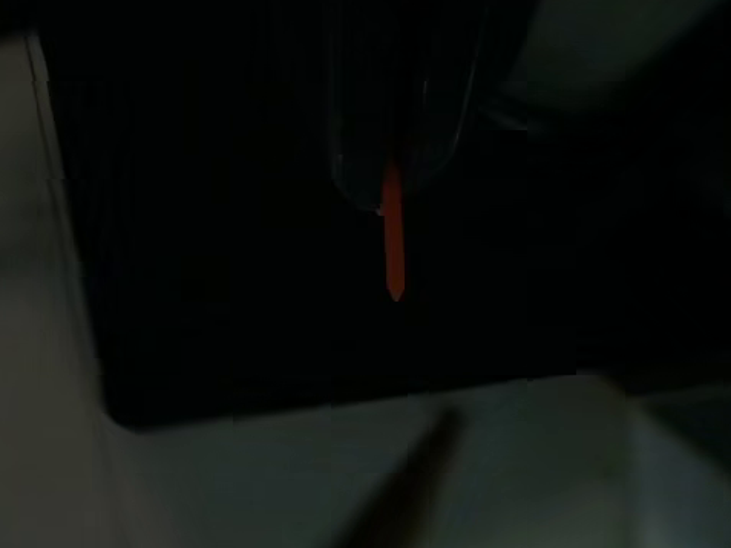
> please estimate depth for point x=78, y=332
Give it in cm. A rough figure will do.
69 cm, roughly.
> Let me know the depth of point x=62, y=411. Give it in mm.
Somewhere near 695 mm.
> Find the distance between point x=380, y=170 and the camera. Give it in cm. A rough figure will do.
Maybe 9 cm.
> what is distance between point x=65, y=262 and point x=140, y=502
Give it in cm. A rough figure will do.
About 29 cm apart.
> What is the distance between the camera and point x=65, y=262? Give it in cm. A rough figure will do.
68 cm from the camera.
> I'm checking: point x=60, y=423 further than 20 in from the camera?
yep
